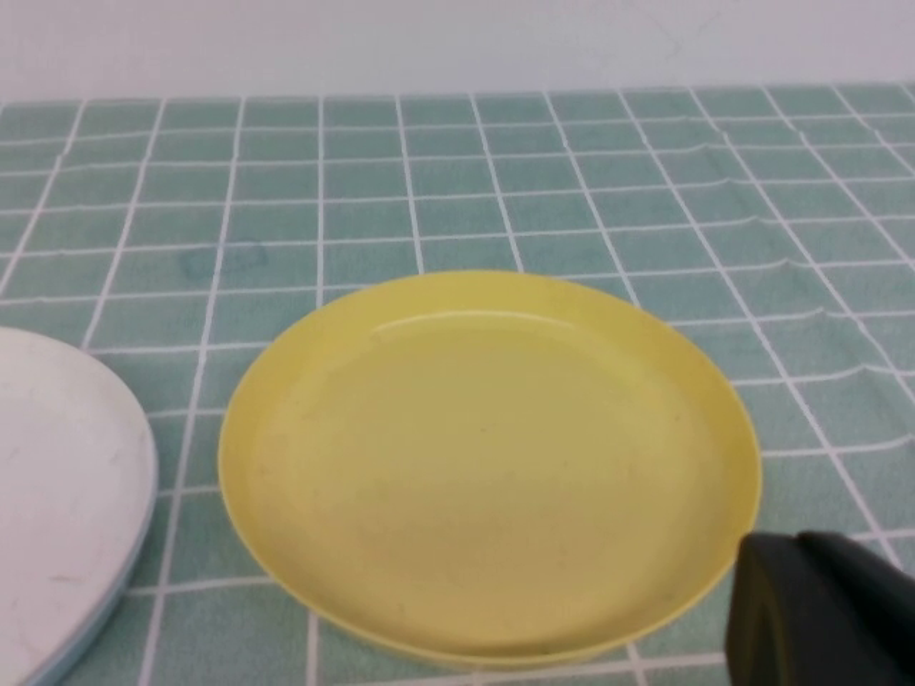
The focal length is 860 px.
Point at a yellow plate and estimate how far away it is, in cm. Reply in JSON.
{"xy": [486, 456], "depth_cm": 32.2}
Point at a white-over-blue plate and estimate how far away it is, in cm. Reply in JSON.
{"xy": [59, 499], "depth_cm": 30.3}
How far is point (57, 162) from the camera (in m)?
0.461
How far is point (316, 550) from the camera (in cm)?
28.6
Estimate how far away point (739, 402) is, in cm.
32.4
